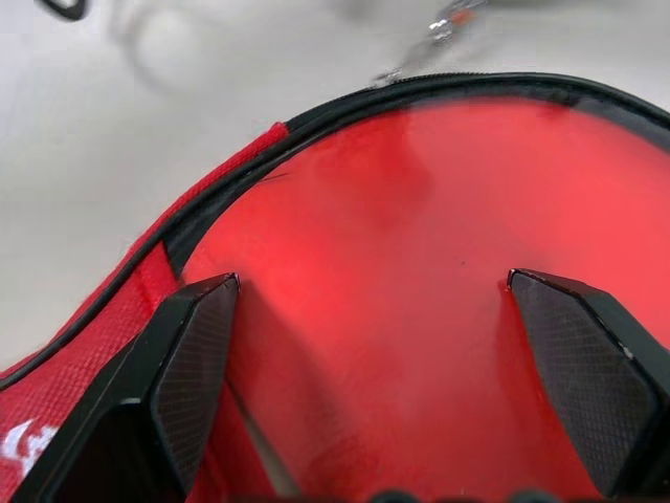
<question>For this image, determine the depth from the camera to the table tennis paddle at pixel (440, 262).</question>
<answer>4.1 in.</answer>
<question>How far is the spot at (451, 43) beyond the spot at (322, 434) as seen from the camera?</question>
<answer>1.8 in.</answer>
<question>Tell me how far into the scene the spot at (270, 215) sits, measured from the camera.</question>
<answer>4.3 in.</answer>
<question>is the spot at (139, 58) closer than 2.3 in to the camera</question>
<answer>No.</answer>
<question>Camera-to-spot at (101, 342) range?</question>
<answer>3.7 in.</answer>
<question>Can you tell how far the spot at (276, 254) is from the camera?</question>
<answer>4.1 in.</answer>
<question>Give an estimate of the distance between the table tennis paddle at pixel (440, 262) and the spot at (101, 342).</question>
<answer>3.3 in.</answer>
